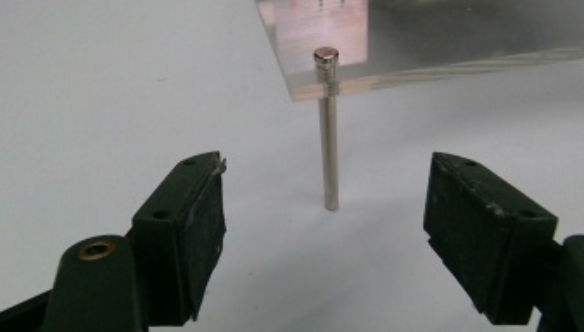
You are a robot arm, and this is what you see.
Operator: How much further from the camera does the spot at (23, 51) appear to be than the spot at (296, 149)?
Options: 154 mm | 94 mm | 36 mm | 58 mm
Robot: 58 mm
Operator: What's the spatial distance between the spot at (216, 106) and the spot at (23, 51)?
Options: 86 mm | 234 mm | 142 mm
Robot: 142 mm
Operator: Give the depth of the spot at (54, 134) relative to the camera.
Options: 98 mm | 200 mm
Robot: 200 mm
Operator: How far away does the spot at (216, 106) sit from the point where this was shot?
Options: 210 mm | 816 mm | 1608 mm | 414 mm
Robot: 210 mm
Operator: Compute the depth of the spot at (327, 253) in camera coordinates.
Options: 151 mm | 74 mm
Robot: 151 mm
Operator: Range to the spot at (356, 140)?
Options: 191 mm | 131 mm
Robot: 191 mm
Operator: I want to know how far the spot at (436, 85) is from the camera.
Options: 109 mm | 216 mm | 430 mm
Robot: 216 mm
